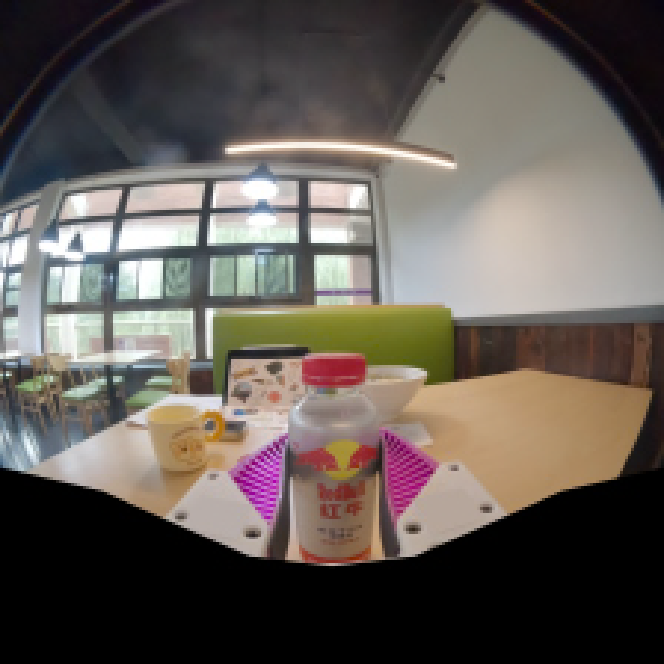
Prompt: Does the pale table seen at (535,422) lie beyond 580 mm of the camera?
Response: Nope

Prompt: dist the pale table seen at (535,422) to the point at (294,247) (millimeters)? Reply in plain English.
Response: Estimated: 3106 mm.

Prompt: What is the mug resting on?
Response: The mug is resting on the light wooden table.

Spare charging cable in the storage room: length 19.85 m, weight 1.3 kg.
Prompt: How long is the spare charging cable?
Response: The spare charging cable is 19.85 m long.

Prompt: What's the distance to the yellow cup seen at (185,437) from the camera position (millimeters)? Reply in plain English.
Response: Around 286 mm.

Prompt: Could you estimate how far the capped bottle seen at (336,460) is from the camera (millimeters)? Reply in plain English.
Response: About 104 mm.

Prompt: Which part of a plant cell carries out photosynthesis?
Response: The chloroplast

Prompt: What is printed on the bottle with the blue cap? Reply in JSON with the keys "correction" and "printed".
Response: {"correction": "The bottle's cap is red, not blue.", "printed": "Red Bull branding with Chinese characters"}

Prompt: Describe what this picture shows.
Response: A gripper holds a Red Bull bottle at a light wooden table with a mug, a bowl and a sticker-covered laptop, in a room with large windows and a green bench seat.

